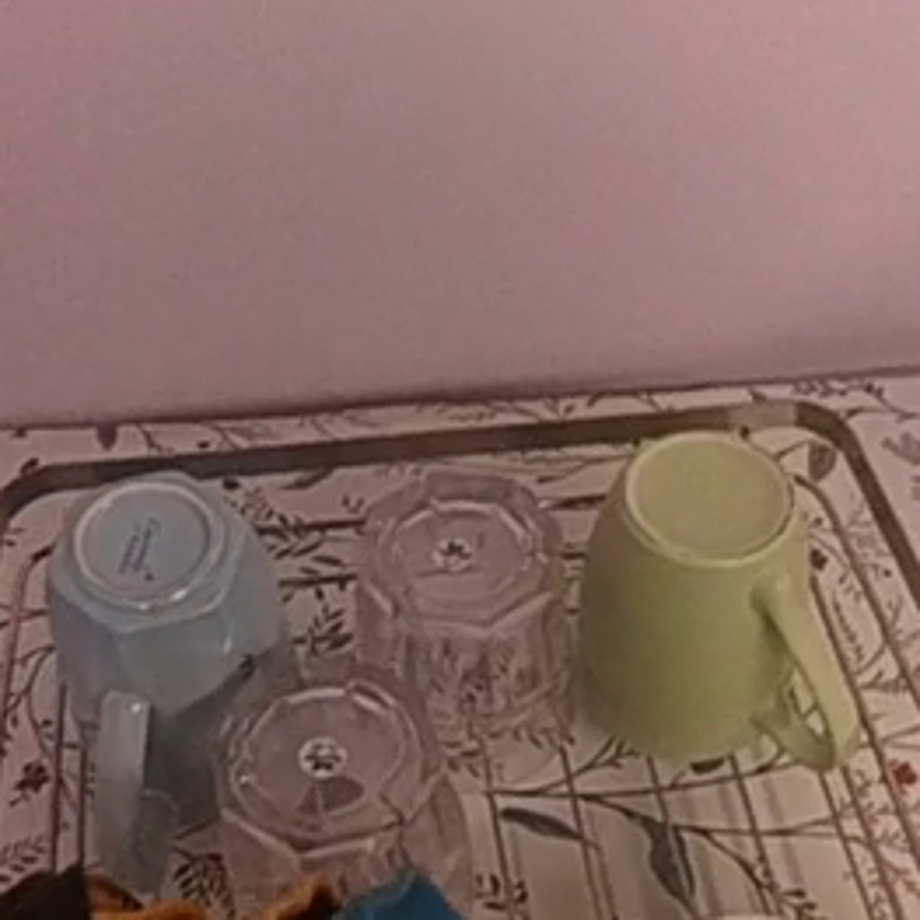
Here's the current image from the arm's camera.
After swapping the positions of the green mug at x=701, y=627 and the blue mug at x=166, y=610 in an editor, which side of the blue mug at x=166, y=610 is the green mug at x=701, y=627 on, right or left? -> Left.
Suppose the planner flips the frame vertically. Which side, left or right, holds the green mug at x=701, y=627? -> Right.
